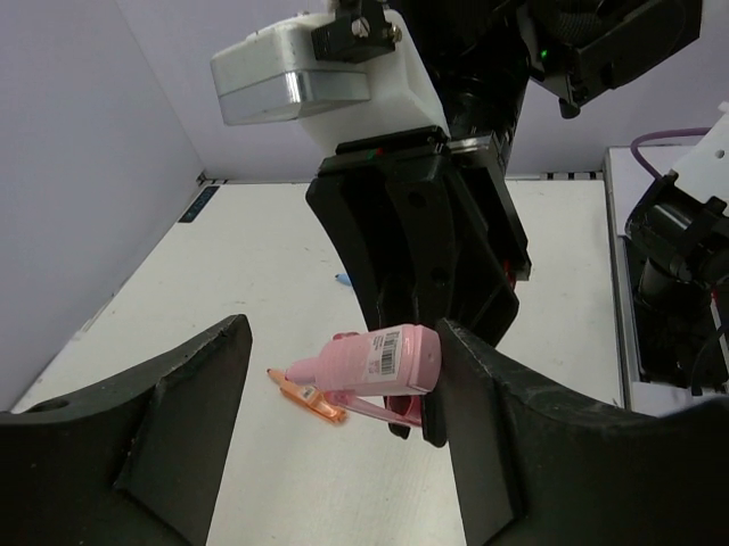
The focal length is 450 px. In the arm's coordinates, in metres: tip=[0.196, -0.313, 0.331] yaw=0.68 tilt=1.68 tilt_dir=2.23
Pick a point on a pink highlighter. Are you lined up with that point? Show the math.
Pink highlighter: pixel (393, 361)
Where the gripper would land if it went straight down: (347, 346)
Offset right in the picture ~ 0.016 m
Offset up in the picture ~ -0.015 m
Picture right, in the arm's axes = (cos(yaw), sin(yaw)) = (cos(0.68), sin(0.68)) = (0.778, 0.629)
Picture up, in the arm's axes = (-sin(yaw), cos(yaw)) = (-0.629, 0.778)
Move = offset right * picture right + offset up * picture up = 0.016 * (0.778, 0.629) + (-0.015) * (-0.629, 0.778) = (0.022, -0.002) m
New position = tip + move = (0.196, -0.313) + (0.022, -0.002) = (0.218, -0.315) m
Distance to move = sqrt(0.022**2 + (-0.002)**2) = 0.022 m
Lined up (within 0.02 m)? 0.022 >= 0.02, so no
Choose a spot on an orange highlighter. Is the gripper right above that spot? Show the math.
Orange highlighter: pixel (308, 397)
Where the gripper would land if it went straight down: (347, 346)
Offset right in the picture ~ -0.121 m
Offset up in the picture ~ 0.162 m, after correcting for the viewing angle (in raw pixels, the point is below the landing spot)
Picture right, in the arm's axes = (cos(yaw), sin(yaw)) = (cos(0.68), sin(0.68)) = (0.778, 0.629)
Picture up, in the arm's axes = (-sin(yaw), cos(yaw)) = (-0.629, 0.778)
Move = offset right * picture right + offset up * picture up = -0.121 * (0.778, 0.629) + 0.162 * (-0.629, 0.778) = (-0.196, 0.050) m
New position = tip + move = (0.196, -0.313) + (-0.196, 0.050) = (0.000, -0.263) m
Distance to move = sqrt((-0.196)**2 + 0.050**2) = 0.202 m
Lined up (within 0.02 m)? 0.202 >= 0.02, so no
